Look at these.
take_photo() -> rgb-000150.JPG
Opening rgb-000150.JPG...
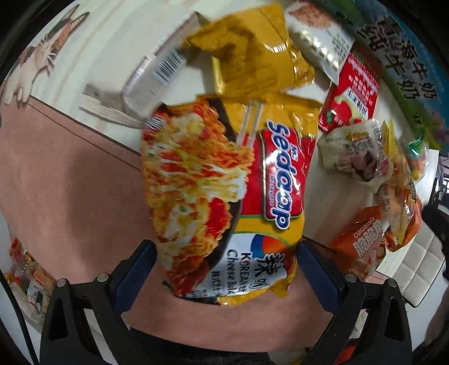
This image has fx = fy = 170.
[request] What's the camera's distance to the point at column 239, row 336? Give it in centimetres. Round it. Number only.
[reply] 20
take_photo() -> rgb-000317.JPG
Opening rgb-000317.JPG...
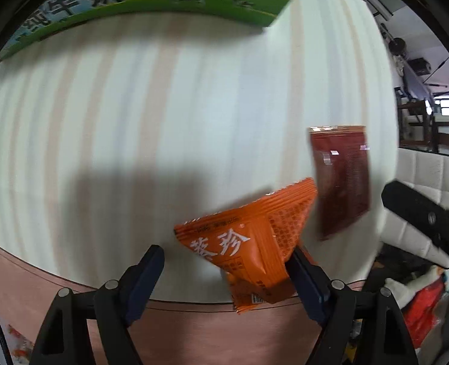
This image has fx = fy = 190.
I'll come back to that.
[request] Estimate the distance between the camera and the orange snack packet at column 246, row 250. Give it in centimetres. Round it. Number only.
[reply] 10
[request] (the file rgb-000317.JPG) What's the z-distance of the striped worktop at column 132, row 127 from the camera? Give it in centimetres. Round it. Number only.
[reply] 11
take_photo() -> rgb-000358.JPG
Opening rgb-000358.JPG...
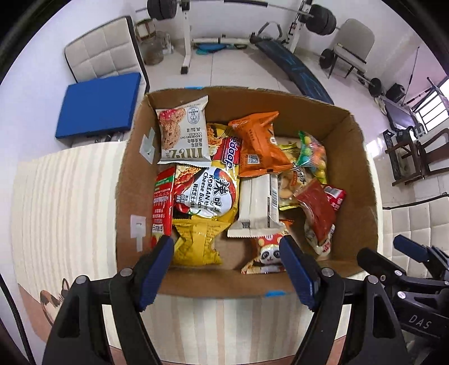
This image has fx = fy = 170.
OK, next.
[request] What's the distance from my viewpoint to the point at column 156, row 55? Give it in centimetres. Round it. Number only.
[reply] 120
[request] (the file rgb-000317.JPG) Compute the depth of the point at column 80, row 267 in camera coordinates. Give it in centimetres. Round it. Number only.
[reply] 11
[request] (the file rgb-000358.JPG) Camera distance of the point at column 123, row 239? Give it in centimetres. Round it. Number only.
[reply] 17
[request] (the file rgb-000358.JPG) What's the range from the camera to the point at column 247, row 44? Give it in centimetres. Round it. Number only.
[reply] 128
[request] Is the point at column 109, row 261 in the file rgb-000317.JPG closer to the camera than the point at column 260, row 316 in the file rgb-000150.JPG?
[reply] yes
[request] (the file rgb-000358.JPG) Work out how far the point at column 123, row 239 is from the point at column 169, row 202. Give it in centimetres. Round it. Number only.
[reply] 8
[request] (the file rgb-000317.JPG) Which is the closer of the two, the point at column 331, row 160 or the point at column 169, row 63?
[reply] point at column 169, row 63
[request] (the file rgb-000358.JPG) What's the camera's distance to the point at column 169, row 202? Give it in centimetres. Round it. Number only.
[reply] 23
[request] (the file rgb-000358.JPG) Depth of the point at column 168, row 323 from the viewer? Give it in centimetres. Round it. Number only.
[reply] 23
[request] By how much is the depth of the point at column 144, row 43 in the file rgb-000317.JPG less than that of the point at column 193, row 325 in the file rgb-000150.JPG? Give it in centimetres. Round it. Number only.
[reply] 9
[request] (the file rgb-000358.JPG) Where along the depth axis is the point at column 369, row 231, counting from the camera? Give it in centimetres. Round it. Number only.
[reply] 18
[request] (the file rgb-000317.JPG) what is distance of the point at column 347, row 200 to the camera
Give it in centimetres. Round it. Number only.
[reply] 14
